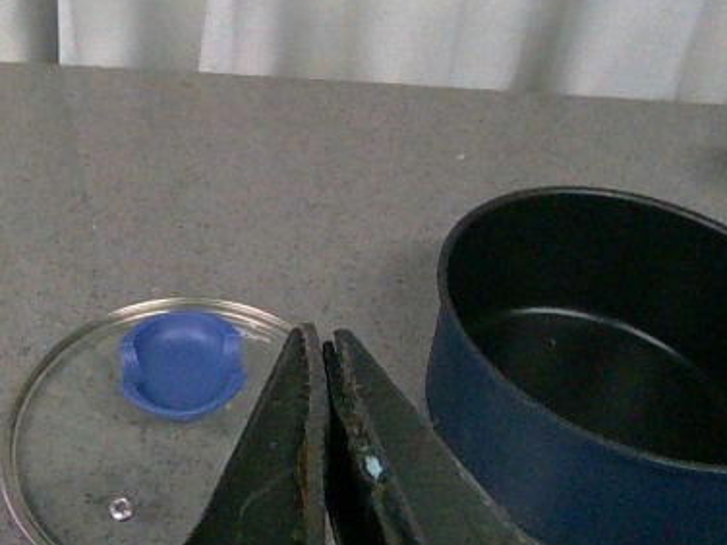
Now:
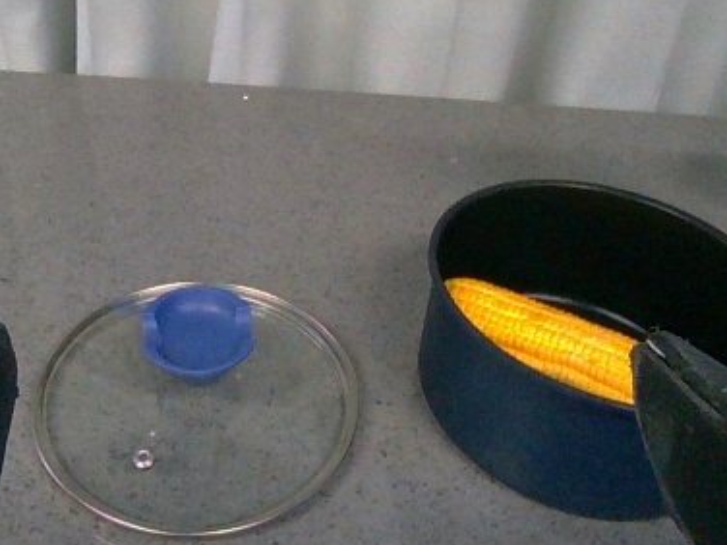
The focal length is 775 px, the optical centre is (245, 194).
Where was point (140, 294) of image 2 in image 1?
[121, 313]
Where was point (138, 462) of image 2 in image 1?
[115, 512]
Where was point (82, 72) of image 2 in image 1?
[64, 62]
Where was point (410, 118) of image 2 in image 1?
[414, 111]
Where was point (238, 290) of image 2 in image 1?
[228, 308]
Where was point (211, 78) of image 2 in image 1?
[202, 67]
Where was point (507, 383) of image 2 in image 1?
[528, 426]
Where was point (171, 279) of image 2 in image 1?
[156, 294]
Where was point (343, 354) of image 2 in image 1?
hidden
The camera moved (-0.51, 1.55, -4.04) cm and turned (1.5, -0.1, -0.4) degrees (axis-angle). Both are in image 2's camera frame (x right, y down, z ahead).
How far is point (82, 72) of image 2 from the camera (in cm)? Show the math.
In image 1: (64, 62)
Lens distortion: small
Without the rotation = (64, 62) rotated by (-1.5, 0.1, 0.4) degrees = (67, 82)
Shift in x = 67 - 82 = -15 px
Pixels from centre = 67 - 245 = -178 px
Depth = (focal length * move right - pixels from centre * move ahead) / shift = (775 * (-0.51) - (-178) * (-4.04)) / (-15) = (-395.25 - 719.12) / (-15) = -1114.37 / (-15) = 74.3 cm
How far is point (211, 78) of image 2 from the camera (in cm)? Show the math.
In image 1: (202, 67)
Lens distortion: small
Without the rotation = (202, 67) rotated by (-1.5, 0.1, 0.4) degrees = (204, 87)
Shift in y = 87 - 78 = 9 px, too small to triangulate
Estimated depth ~ 75.0 cm
